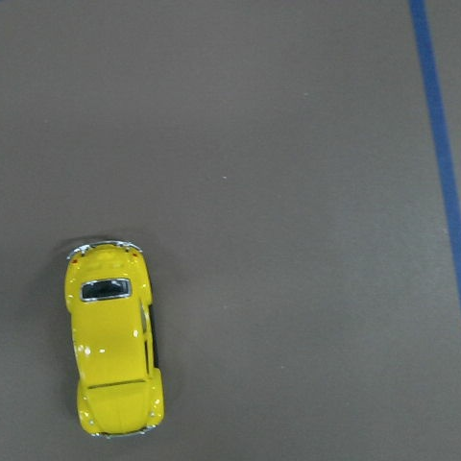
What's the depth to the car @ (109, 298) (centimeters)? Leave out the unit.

22.8

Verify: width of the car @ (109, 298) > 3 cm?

yes

